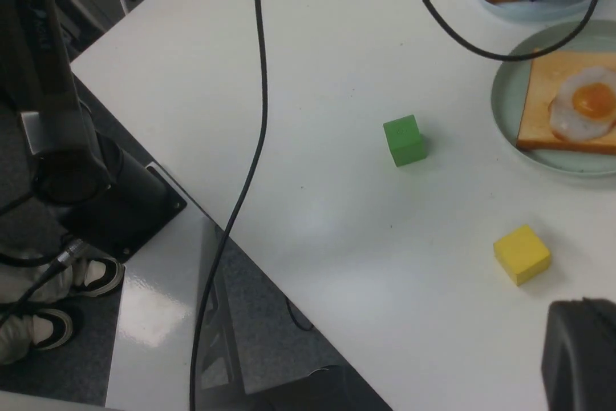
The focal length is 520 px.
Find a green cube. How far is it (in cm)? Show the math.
Pixel: (406, 146)
Edges: (398, 119), (412, 162)
Size in pixels = √((412 − 398)² + (162 − 119)²) = 45 px
Actual size ≈ 4.8 cm
Depth = focal length × actual size ÷ size in pixels = 520 × 4.8 ÷ 45 = 55.5 cm
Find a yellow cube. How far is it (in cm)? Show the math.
Pixel: (521, 250)
Edges: (509, 234), (536, 274)
Size in pixels = √((536 − 509)² + (274 − 234)²) = 48 px
Actual size ≈ 4.3 cm
Depth = focal length × actual size ÷ size in pixels = 520 × 4.3 ÷ 48 = 46.6 cm
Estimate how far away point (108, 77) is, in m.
0.757
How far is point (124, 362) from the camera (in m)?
0.545
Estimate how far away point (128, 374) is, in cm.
53.7
